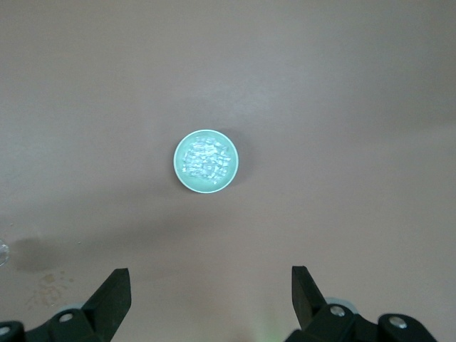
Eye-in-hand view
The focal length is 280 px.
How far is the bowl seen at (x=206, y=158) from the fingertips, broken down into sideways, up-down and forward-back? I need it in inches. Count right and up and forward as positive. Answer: -1.3, 1.5, 17.4
